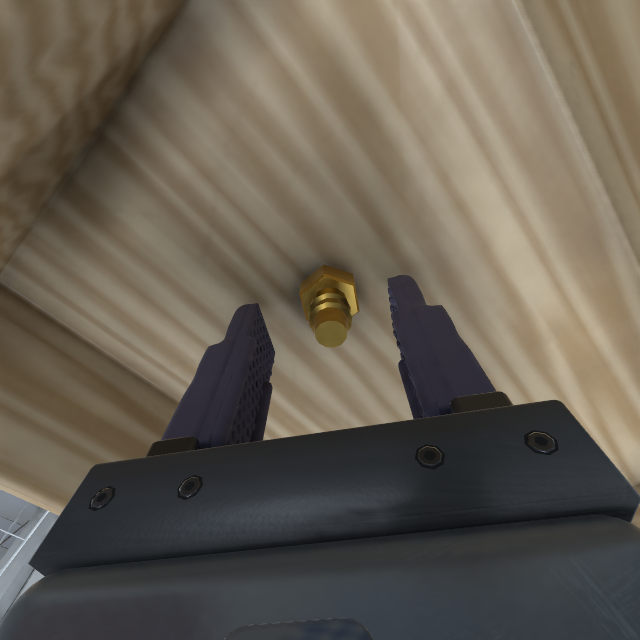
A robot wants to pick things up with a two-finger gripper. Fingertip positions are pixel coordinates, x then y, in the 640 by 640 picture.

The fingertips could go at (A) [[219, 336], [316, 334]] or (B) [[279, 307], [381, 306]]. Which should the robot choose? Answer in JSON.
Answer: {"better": "B", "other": "finger_hits_object"}

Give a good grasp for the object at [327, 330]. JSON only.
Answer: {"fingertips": [[278, 297], [382, 293]]}

